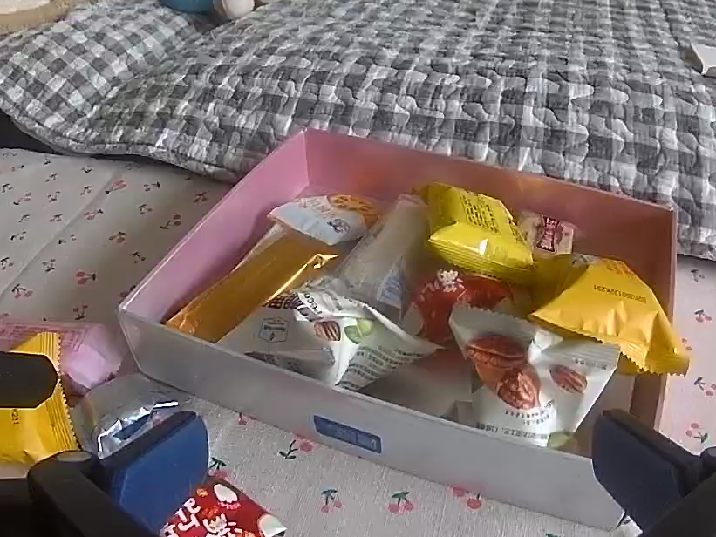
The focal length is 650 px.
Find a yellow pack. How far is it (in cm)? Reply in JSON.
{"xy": [474, 235], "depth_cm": 32.0}
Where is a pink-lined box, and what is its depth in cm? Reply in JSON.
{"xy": [431, 447], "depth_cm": 26.0}
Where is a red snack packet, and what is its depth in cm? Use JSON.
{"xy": [218, 522], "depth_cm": 22.9}
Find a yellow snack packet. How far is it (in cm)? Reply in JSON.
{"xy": [601, 298], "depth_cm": 26.6}
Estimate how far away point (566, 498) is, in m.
0.251
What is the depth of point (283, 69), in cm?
50.5
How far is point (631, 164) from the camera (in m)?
0.406
